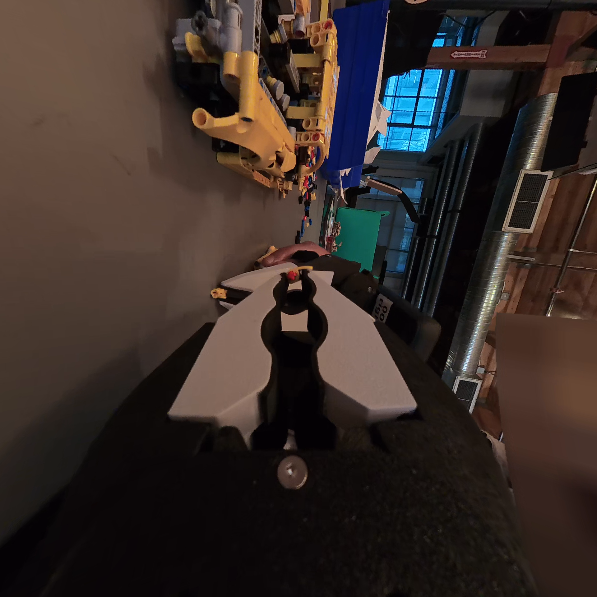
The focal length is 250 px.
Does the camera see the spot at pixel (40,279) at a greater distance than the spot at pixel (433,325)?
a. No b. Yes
a
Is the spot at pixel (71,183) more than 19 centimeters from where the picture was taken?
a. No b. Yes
a
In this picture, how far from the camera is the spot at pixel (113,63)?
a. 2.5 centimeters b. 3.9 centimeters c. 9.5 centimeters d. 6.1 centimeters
c
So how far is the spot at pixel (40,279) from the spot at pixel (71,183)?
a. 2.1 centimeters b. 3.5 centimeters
b
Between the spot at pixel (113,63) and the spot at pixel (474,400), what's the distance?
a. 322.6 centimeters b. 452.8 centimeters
b
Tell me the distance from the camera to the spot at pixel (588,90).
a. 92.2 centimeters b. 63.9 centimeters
b
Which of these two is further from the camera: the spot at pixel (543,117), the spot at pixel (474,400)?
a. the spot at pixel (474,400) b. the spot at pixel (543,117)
a
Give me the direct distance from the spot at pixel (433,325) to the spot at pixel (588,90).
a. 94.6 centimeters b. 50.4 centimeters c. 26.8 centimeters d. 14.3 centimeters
a
